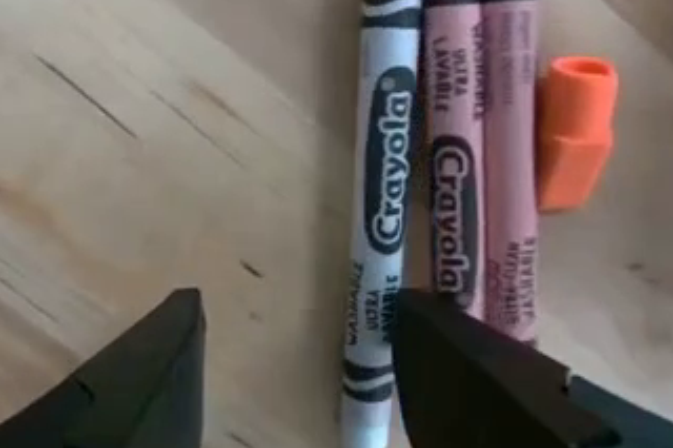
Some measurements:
Prompt: Does hugging the right side of the frame give more or less clearance from the orange stub than hugging the left side?
Response: less

Prompt: If the right half of the photo were blacked out, could you still see the orange stub?
Response: no

